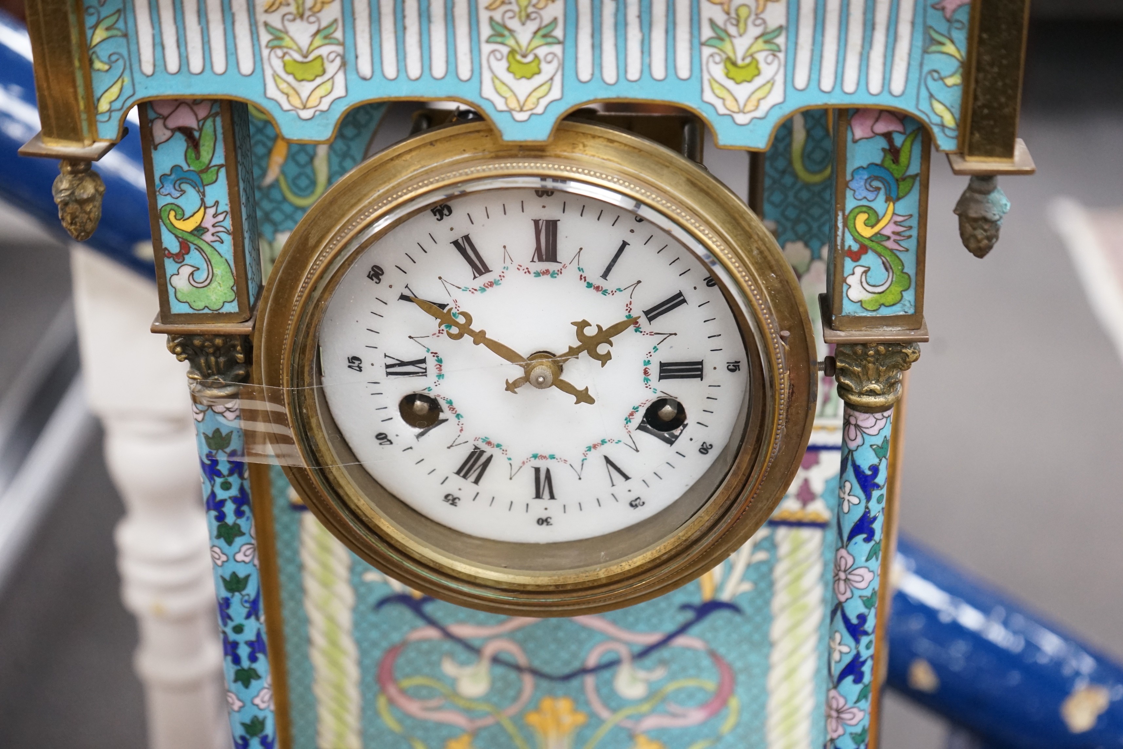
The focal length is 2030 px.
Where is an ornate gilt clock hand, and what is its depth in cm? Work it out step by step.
Pixel: (531, 366)
Opposite edges: (410, 297), (594, 402)
Apparent size = √((594 − 410)² + (402 − 297)²) = 212 px
Real size ≈ 4.6 cm
Distance from the camera = focal length × real size ÷ apparent size = 2030 × 4.6 ÷ 212 = 44.0 cm
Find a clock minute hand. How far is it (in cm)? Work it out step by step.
Pixel: (468, 330)
Opposite edges: (410, 297), (526, 363)
Apparent size = √((526 − 410)² + (363 − 297)²) = 133 px
Real size ≈ 2.8 cm
Distance from the camera = focal length × real size ÷ apparent size = 2030 × 2.8 ÷ 133 = 42.7 cm
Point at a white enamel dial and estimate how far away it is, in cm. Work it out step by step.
Pixel: (541, 410)
Opposite edges: (322, 343), (747, 386)
Apparent size = √((747 − 322)² + (386 − 343)²) = 427 px
Real size ≈ 9.2 cm
Distance from the camera = focal length × real size ÷ apparent size = 2030 × 9.2 ÷ 427 = 43.7 cm
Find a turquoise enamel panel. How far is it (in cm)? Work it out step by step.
Pixel: (881, 215)
Opposite edges: (878, 316), (885, 111)
Apparent size = √((885 − 878)² + (316 − 111)²) = 205 px
Real size ≈ 4.3 cm
Distance from the camera = focal length × real size ÷ apparent size = 2030 × 4.3 ÷ 205 = 42.6 cm
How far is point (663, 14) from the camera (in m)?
0.41
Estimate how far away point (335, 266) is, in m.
0.42
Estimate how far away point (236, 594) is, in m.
0.48
